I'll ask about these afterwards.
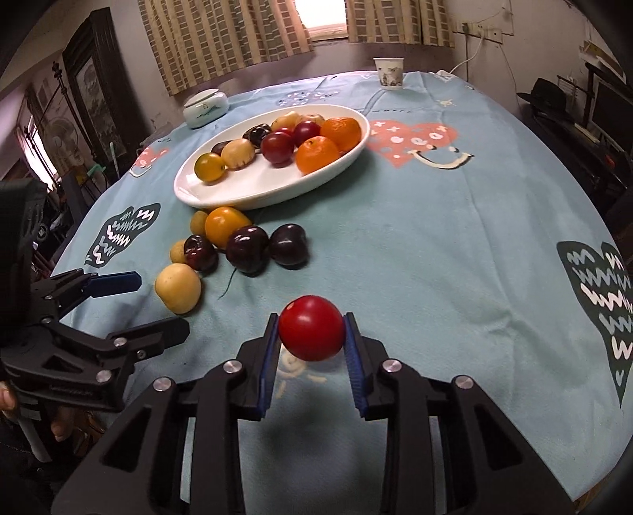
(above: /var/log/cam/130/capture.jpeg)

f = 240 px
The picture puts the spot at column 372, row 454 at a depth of 3.5 inches.
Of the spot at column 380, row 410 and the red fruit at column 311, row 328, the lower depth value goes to the spot at column 380, row 410.
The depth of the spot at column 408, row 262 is 6.3 inches.
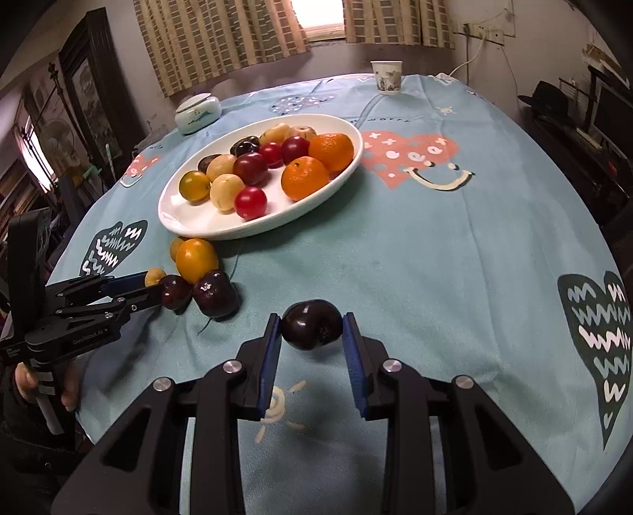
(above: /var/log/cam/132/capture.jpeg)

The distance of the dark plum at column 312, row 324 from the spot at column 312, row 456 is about 3.1 inches.
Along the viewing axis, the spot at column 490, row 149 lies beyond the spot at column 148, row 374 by 3.3 inches.
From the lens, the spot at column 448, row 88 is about 16.0 inches away.
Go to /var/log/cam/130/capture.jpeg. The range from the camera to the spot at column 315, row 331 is 4.0 inches.
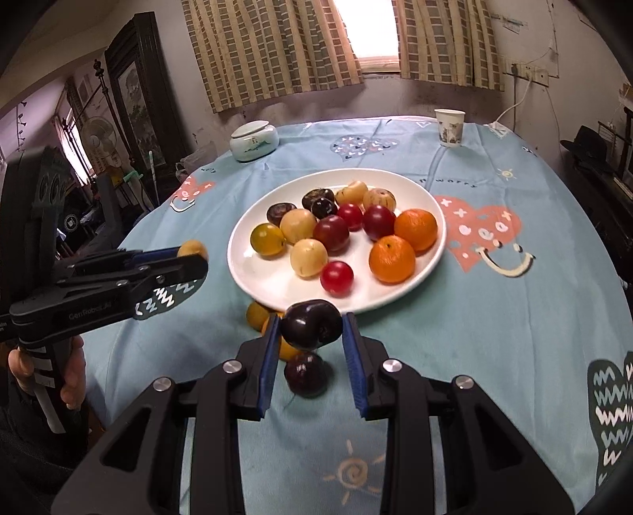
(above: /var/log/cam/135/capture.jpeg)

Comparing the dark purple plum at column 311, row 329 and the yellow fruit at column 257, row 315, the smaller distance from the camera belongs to the dark purple plum.
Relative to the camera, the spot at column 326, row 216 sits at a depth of 10.5 inches.
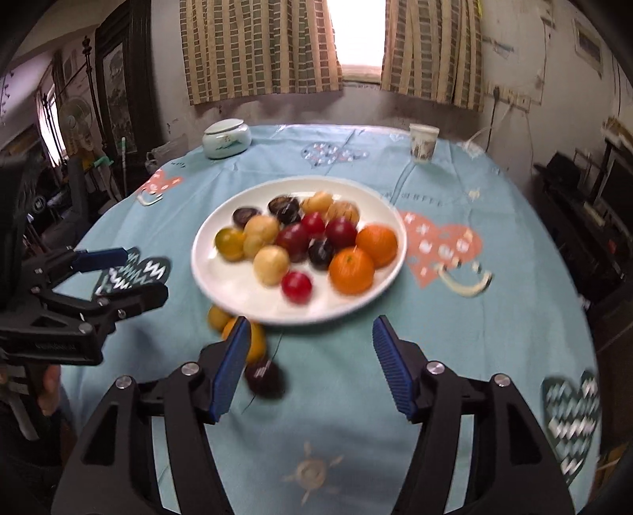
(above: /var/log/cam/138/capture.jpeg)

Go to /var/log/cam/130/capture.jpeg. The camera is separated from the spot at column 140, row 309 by 7.2 inches.
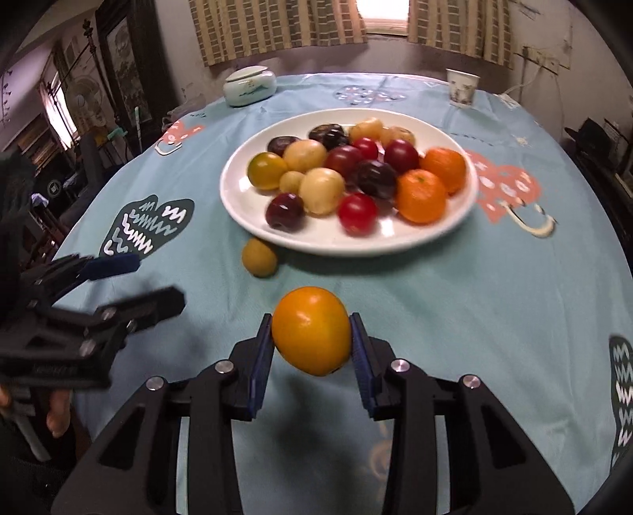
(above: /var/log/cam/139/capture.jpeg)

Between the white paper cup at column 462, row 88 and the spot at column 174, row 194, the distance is 22.1 inches.
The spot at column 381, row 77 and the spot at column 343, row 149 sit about 20.5 inches from each other.
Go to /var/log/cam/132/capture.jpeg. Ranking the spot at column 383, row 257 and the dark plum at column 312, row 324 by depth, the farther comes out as the spot at column 383, row 257.
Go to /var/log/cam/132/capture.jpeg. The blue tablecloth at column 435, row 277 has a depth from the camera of 6.2 inches.
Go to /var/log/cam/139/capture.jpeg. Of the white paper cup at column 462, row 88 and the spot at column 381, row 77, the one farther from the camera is the spot at column 381, row 77.
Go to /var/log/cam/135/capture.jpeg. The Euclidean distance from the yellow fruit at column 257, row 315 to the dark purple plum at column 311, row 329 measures 4.5 inches.
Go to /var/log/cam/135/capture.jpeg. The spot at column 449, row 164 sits 14.8 inches from the camera.
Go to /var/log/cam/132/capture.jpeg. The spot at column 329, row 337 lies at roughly 4.4 inches from the camera.
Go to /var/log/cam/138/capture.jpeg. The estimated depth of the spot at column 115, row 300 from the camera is 4.0 inches.
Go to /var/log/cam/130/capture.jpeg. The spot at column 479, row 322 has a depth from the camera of 4.7 inches.
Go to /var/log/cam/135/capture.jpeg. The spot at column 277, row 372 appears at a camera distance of 7.5 inches.
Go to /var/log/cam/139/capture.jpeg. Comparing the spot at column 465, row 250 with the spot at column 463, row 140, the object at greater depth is the spot at column 463, row 140.
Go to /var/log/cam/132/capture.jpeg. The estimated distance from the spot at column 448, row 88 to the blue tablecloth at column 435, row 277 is 21.3 inches.
